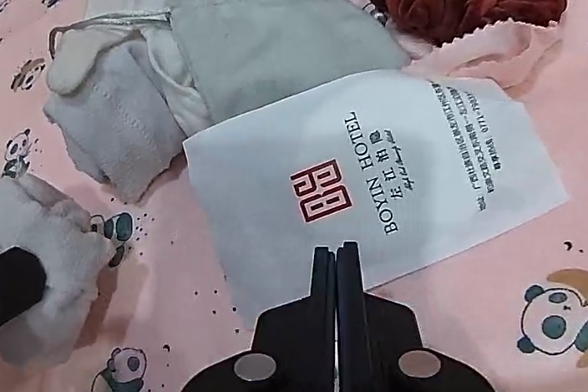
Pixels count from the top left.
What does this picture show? It shows a black gripper over a pink cloth printed with pandas, with a white Boyin Hotel packet and several soft fabric items lying on it.
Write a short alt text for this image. A black gripper points at a white packet with a red logo, lying among bunched fabric items on pink panda-print cloth.
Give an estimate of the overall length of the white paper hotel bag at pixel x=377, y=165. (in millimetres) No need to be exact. 107
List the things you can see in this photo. There is a black gripper, a white packet with printed text, a grey-green drawstring pouch, bunched pale fabric items, something dark red and ruffled, a light pink piece of fabric, and a pink panda-print cloth.
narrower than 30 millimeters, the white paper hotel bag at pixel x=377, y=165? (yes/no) No
